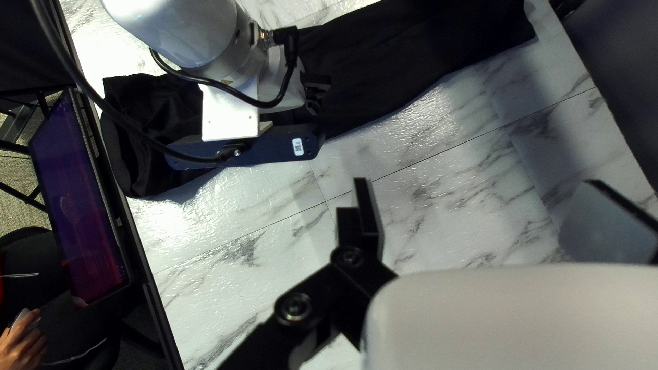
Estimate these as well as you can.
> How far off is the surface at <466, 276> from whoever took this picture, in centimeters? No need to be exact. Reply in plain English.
8 centimeters.
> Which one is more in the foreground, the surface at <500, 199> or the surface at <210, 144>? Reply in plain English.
The surface at <210, 144> is in front.
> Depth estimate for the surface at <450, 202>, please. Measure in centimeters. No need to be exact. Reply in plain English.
I'd say 56 centimeters.
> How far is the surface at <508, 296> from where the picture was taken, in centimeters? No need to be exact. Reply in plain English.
The depth is 7 centimeters.
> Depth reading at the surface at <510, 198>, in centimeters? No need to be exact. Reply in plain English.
The depth is 56 centimeters.
